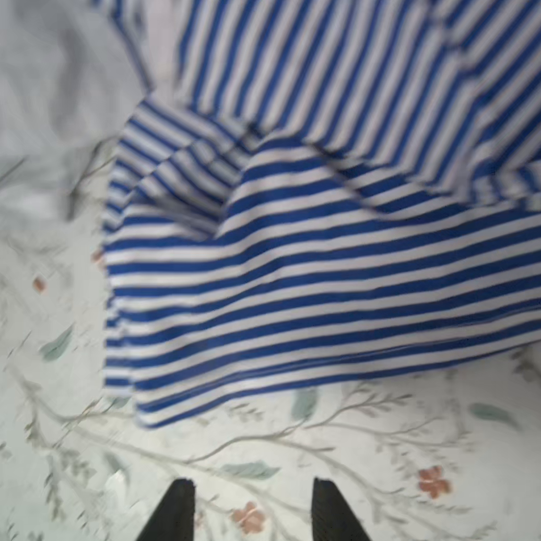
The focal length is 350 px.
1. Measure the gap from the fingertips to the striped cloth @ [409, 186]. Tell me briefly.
Estimated at 0.129 m.
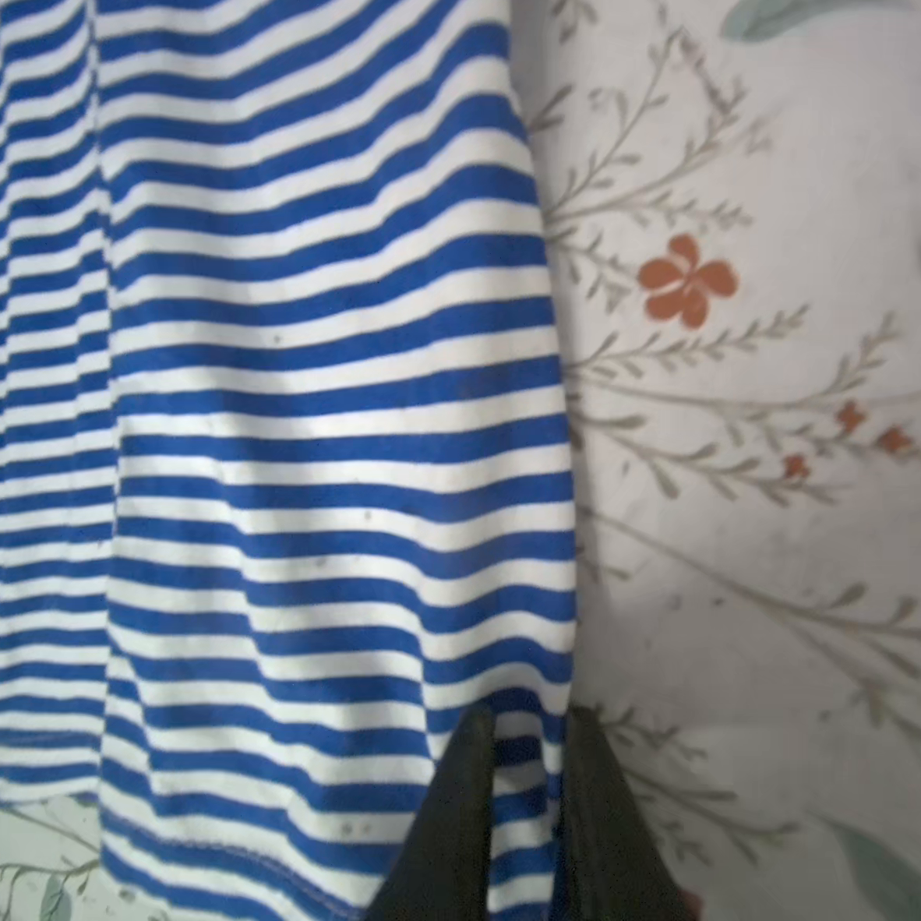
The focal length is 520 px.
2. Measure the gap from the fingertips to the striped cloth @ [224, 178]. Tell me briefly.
Estimated at 0.121 m.
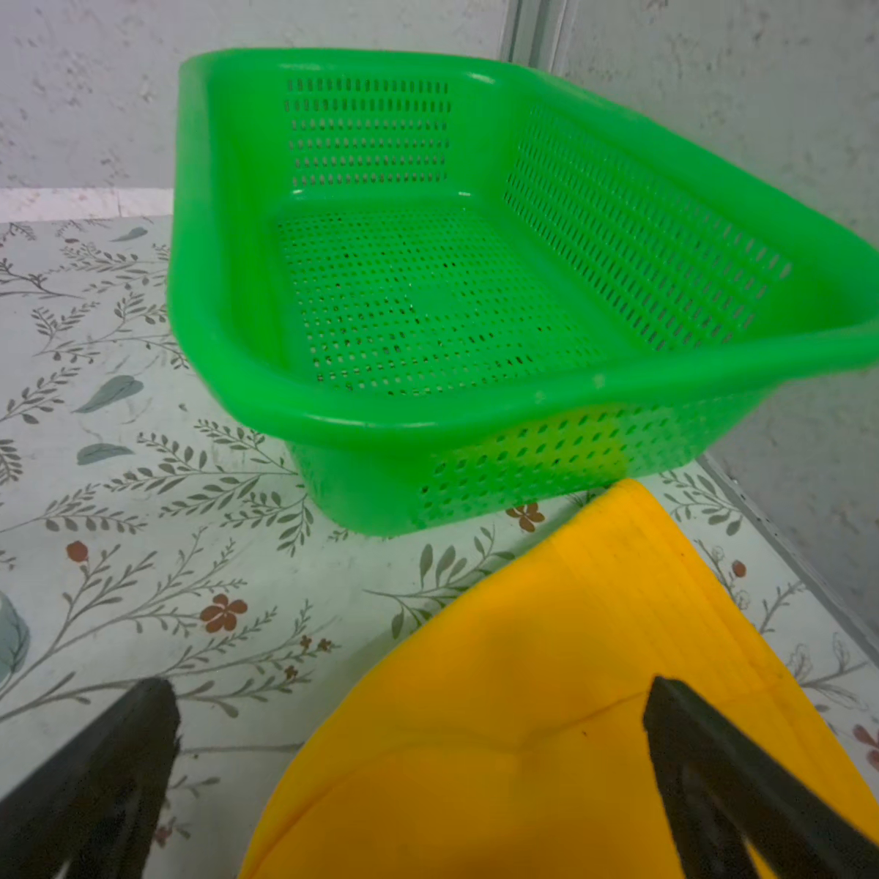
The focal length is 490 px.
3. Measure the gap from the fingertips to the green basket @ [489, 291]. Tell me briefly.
Estimated at 0.286 m.
